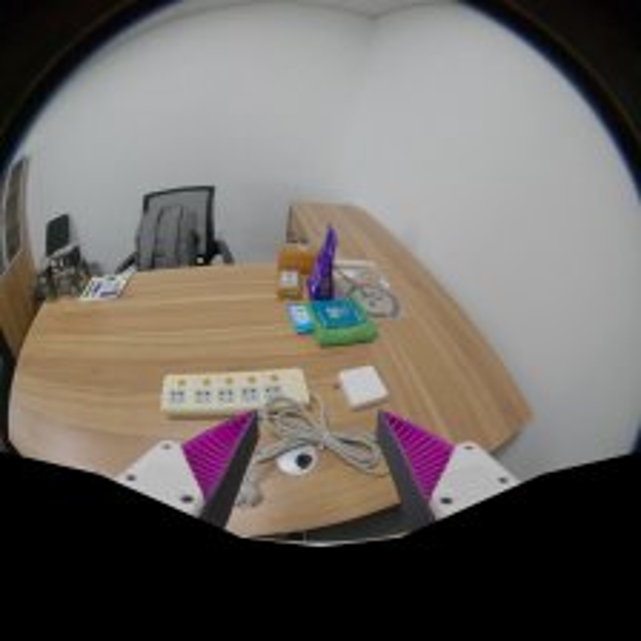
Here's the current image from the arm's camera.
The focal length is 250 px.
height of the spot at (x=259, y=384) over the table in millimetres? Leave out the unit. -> 34
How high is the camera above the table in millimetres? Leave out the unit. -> 415
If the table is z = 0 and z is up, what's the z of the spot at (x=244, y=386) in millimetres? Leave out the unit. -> 34
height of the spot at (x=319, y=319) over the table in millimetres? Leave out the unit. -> 27
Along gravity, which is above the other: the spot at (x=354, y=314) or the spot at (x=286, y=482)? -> spot at (x=354, y=314)
